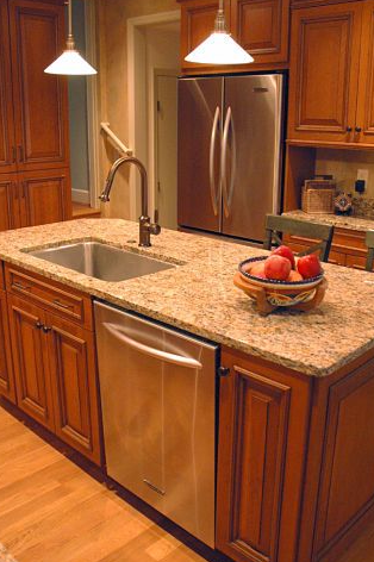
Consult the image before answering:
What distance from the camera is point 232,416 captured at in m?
1.77

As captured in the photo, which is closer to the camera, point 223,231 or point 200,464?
point 200,464

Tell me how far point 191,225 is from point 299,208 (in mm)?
857

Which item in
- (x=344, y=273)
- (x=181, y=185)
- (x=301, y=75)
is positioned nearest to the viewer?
(x=344, y=273)

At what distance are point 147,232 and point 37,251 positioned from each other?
1.78 feet

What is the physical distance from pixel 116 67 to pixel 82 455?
12.1 ft

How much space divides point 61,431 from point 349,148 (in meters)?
2.34

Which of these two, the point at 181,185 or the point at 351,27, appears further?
the point at 181,185

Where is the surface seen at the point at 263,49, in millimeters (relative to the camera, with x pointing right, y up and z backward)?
(499, 1504, -3685)

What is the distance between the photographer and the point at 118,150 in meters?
5.27

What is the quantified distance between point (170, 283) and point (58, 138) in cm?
255

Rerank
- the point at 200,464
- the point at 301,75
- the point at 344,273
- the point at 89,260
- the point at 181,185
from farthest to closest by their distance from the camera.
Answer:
1. the point at 181,185
2. the point at 301,75
3. the point at 89,260
4. the point at 344,273
5. the point at 200,464

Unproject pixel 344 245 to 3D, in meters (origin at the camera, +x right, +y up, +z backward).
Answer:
(0.97, 0.22, -3.53)

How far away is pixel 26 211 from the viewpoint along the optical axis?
4.19 m

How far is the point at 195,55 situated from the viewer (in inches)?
80.9

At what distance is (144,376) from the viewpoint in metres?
2.03

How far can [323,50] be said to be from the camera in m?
3.47

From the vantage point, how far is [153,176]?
5.47 m

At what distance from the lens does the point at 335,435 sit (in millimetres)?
1741

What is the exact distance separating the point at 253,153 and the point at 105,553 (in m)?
2.62

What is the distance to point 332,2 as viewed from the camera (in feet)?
11.0

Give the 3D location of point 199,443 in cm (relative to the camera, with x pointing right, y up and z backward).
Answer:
(4, -54, -190)

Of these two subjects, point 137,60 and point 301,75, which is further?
point 137,60
